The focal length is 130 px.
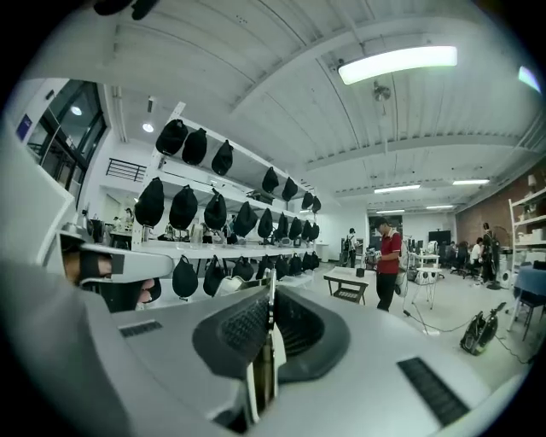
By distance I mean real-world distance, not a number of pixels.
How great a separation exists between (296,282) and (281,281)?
19.8 centimetres

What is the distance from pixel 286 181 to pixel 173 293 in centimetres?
152.8

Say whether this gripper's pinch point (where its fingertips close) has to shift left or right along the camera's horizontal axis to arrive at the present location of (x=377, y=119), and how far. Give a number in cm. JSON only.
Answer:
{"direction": "right", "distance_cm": 151.4}

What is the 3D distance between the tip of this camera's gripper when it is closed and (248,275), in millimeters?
857

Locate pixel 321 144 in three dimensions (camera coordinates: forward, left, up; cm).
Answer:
(214.8, -85.9, 147.4)

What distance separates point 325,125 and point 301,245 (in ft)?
6.433

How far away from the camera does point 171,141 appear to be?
1.793 ft

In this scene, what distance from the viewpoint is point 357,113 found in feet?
4.323

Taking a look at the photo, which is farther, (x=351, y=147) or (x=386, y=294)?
(x=351, y=147)

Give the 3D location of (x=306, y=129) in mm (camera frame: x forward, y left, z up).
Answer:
(1825, -509, 1539)

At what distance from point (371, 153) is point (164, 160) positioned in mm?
3061

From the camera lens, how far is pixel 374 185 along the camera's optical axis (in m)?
3.367

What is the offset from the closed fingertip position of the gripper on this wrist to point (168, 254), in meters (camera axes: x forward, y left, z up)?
(0.476, 0.589, -0.126)

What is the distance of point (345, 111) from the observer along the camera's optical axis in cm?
134.6

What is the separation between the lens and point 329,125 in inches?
65.43

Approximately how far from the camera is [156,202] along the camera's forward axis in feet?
1.626

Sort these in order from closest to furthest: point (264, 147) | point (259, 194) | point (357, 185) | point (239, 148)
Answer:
point (239, 148) < point (259, 194) < point (264, 147) < point (357, 185)

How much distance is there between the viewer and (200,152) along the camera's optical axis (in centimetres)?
68.9

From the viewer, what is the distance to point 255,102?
4.541ft

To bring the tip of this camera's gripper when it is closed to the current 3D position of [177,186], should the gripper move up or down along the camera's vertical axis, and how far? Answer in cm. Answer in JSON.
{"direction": "up", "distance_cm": 27.3}

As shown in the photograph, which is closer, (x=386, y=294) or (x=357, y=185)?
(x=386, y=294)

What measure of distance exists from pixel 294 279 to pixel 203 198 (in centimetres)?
142.7

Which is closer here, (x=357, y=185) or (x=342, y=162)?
(x=342, y=162)

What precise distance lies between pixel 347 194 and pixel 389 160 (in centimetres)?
193.3

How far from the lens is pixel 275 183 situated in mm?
1158

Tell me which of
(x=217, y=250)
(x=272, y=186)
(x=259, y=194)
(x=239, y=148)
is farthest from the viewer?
(x=259, y=194)

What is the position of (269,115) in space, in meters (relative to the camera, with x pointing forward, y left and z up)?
(1.610, 0.100, 1.608)
